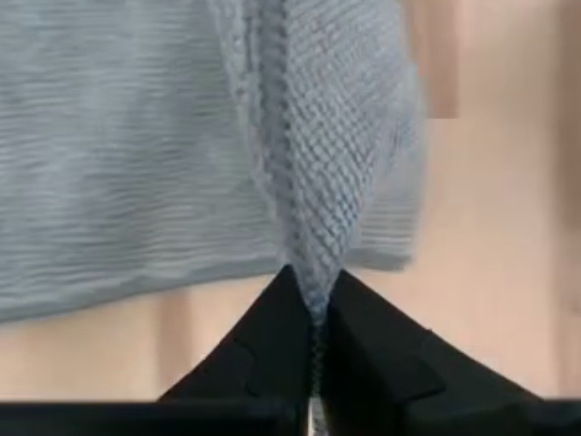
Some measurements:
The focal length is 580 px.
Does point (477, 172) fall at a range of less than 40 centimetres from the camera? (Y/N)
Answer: Y
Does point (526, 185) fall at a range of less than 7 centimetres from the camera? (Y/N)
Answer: N
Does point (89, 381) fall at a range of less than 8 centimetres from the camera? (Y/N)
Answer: N
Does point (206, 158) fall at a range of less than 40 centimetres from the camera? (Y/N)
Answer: Y
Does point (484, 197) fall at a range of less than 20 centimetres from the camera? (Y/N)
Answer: Y
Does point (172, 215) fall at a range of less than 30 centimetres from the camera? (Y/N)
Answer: Y
